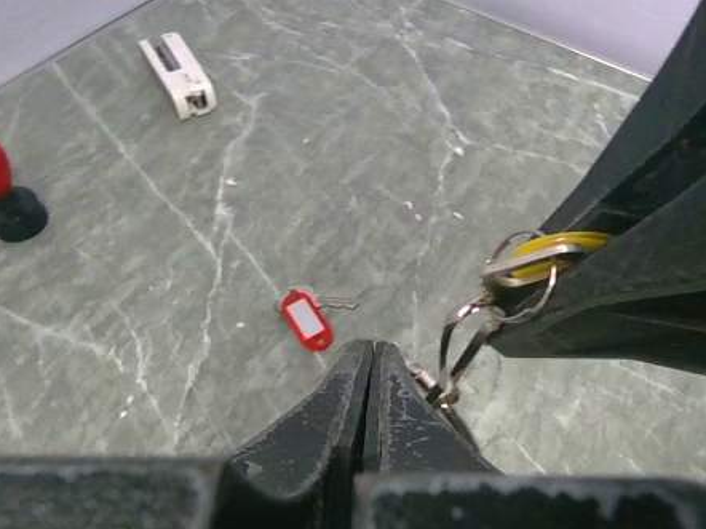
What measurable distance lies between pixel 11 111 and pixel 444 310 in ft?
1.433

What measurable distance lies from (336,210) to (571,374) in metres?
0.219

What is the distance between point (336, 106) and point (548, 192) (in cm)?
21.0

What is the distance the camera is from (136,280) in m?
0.468

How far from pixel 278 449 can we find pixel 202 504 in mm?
47

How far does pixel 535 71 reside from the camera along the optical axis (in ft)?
1.995

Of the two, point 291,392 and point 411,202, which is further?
point 411,202

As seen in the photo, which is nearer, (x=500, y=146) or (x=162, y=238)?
(x=162, y=238)

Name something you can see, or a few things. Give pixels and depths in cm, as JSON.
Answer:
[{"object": "table", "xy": [371, 103], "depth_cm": 58.3}]

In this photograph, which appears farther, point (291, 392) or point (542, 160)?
point (542, 160)

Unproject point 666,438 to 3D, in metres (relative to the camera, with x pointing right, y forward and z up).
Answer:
(0.197, 0.375, -0.110)

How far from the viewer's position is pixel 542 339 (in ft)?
0.410

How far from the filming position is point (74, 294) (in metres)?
0.462

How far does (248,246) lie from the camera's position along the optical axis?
484mm

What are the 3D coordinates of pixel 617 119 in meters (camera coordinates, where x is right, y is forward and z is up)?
(0.244, 0.562, 0.134)

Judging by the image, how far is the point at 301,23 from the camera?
66.7cm

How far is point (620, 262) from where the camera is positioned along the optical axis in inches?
3.63

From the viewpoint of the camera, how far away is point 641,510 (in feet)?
0.102
